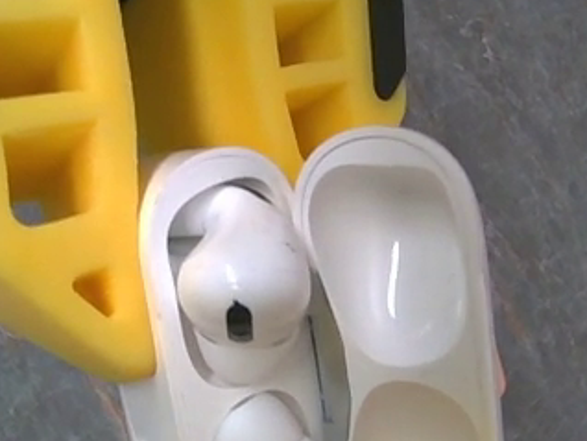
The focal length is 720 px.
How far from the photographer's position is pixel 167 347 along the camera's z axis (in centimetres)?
7.9

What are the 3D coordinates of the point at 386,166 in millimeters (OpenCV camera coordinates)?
(11, -6, 88)

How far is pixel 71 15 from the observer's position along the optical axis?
7.4 centimetres

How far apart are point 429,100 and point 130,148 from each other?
470 millimetres

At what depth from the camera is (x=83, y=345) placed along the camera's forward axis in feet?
0.258

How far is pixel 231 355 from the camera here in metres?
0.080

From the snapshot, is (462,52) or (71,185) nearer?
(71,185)

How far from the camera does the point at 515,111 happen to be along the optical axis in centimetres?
55.9

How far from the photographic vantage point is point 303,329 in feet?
0.281

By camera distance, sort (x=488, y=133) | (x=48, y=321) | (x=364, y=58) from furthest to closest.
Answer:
(x=488, y=133)
(x=364, y=58)
(x=48, y=321)

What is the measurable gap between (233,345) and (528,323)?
1.494ft

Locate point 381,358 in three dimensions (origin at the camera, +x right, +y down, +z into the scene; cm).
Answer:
(1.0, 1.7, 8.7)

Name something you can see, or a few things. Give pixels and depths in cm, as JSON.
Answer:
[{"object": "case", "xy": [155, 416], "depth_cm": 8.3}]

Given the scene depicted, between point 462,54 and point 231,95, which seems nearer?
point 231,95

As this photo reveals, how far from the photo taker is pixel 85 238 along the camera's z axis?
0.077 m

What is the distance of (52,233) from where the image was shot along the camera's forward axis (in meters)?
0.075

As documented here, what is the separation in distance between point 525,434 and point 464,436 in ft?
1.360

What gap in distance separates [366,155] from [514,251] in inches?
17.81
